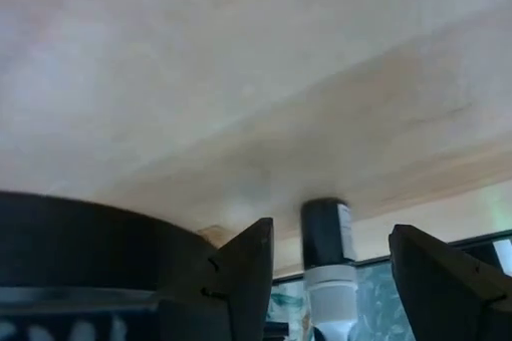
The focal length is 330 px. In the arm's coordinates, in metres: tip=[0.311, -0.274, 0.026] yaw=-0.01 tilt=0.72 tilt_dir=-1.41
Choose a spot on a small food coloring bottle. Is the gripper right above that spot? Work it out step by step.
Small food coloring bottle: pixel (325, 245)
Where the gripper would land: (336, 234)
Offset right in the image ≈ -0.005 m
Offset up in the image ≈ 0.008 m (as if seen from straight overhead; perspective puts the point's pixel below the landing spot)
Image right, in the arm's axes = (cos(yaw), sin(yaw)) = (cos(-0.01), sin(-0.01)) = (1.000, -0.010)
Image up, in the arm's axes = (-sin(yaw), cos(yaw)) = (0.010, 1.000)
Move = offset right × image right + offset up × image up = -0.005 × (1.000, -0.010) + 0.008 × (0.010, 1.000) = (-0.005, 0.008) m
Goal = tip + move = (0.311, -0.274) + (-0.005, 0.008) = (0.306, -0.266) m
Length of the move = √((-0.005)² + 0.008²) = 0.009 m
Lined up (within 0.02 m)? 0.009 < 0.02, so yes
